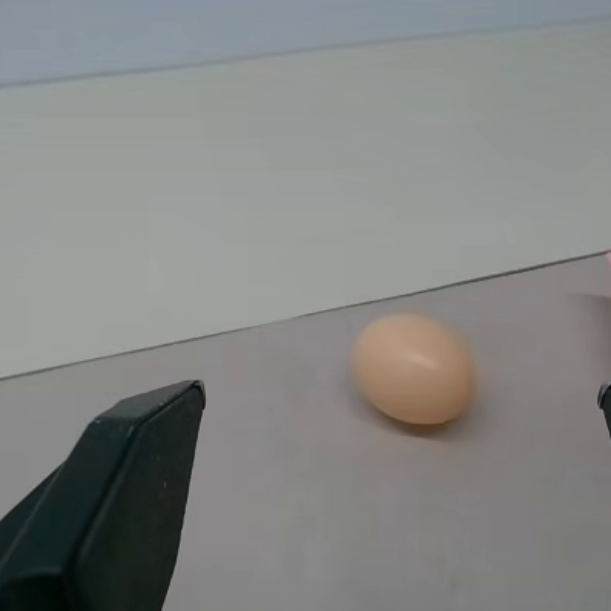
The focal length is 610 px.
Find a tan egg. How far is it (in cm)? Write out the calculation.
Location: (412, 364)
Edges: (353, 369), (475, 369)
Apparent size = 475 - 353 = 122 px
True size ~ 4.5 cm
Depth = focal length * true size / apparent size = 610 * 4.5 / 122 = 22.5 cm
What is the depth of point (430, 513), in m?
0.203
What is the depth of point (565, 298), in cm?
29.0
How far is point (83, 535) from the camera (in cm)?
6.2
